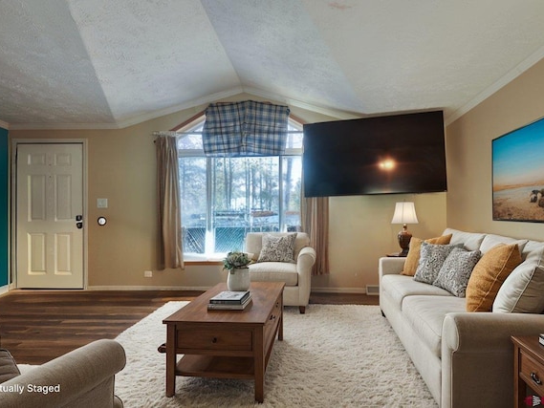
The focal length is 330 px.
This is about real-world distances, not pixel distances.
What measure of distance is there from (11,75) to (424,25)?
12.7ft

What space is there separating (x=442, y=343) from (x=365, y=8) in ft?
7.02

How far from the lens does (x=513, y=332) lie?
1490 millimetres

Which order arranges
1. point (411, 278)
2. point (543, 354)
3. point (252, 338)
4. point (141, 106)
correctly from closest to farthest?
point (543, 354) → point (252, 338) → point (411, 278) → point (141, 106)

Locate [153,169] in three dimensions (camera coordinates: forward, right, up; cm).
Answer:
(468, -168, 49)

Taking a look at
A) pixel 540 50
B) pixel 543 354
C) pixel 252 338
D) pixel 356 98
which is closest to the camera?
pixel 543 354

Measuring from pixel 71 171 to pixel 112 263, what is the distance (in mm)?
1420

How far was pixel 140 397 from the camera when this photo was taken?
6.36 feet

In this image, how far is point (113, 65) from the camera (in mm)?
3443

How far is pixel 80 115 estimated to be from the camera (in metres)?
4.39

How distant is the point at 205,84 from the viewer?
4346mm

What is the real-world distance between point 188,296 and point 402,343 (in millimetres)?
2749

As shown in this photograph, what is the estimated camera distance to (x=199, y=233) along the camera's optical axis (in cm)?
474

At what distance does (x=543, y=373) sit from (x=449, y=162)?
3.21 meters

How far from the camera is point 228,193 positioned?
470 cm

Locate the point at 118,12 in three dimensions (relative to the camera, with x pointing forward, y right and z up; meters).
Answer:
(2.77, -1.29, 1.60)

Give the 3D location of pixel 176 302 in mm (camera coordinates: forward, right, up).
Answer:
(3967, -1151, -1187)

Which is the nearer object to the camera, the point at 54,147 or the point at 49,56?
the point at 49,56

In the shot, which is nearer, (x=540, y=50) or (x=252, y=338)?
(x=252, y=338)

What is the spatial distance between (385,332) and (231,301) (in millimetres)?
1562

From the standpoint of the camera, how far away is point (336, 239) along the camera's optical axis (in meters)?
4.41

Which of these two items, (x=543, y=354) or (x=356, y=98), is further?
(x=356, y=98)

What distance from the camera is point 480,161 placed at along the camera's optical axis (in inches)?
125
